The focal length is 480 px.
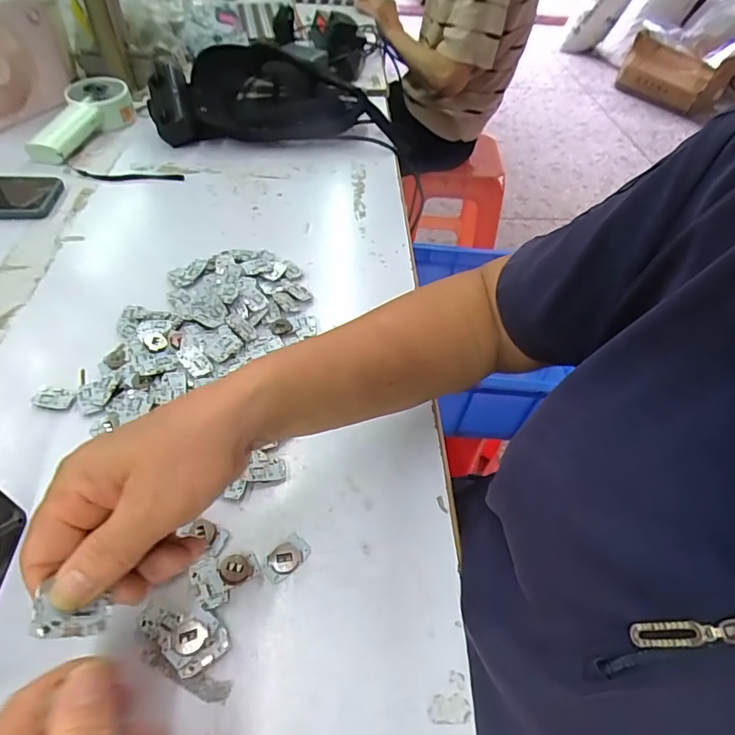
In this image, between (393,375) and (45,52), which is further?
(45,52)

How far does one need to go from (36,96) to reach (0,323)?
450 mm

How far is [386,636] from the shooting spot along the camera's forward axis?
290 mm

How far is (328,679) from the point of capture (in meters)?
0.274

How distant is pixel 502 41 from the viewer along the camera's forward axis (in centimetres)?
107.7

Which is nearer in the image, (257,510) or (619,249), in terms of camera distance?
(619,249)

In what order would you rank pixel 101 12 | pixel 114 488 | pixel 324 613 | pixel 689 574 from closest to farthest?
pixel 689 574, pixel 114 488, pixel 324 613, pixel 101 12

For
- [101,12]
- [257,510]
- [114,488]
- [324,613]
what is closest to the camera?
[114,488]

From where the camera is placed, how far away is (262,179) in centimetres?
61.0

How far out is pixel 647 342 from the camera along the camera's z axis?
204 millimetres

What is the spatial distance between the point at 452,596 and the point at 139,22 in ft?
2.951

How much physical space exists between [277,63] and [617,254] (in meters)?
0.644

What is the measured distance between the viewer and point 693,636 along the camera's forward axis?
0.168 meters

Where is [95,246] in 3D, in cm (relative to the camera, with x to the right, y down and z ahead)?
(-28.6, -12.7, 50.9)

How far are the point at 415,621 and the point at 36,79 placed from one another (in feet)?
2.717

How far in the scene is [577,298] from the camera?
0.273 metres

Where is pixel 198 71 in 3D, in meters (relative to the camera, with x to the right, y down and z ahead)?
(-0.245, -0.428, 0.701)

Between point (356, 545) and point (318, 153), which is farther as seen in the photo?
point (318, 153)

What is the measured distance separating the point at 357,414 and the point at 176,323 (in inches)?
8.41

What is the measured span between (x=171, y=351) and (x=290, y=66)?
19.78 inches

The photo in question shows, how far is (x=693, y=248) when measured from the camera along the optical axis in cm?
20.4

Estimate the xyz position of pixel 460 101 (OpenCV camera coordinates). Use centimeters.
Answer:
(21.7, -62.3, 113.6)

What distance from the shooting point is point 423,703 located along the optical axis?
26.8 centimetres
